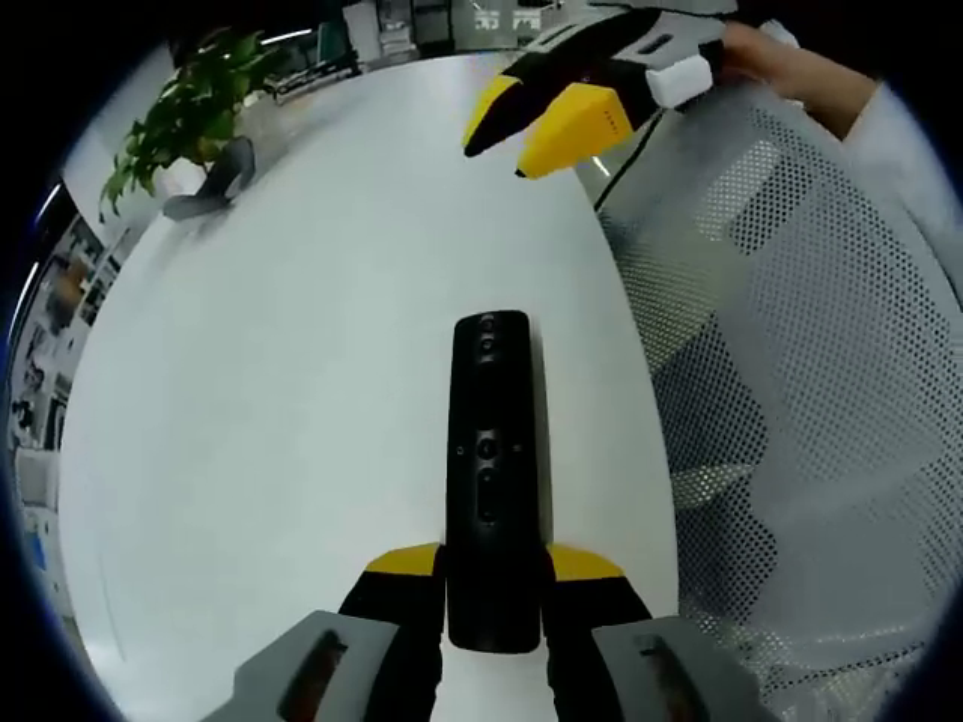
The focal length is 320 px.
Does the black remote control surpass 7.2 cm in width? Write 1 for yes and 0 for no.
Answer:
0
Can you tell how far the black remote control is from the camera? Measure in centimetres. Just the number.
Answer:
10.8
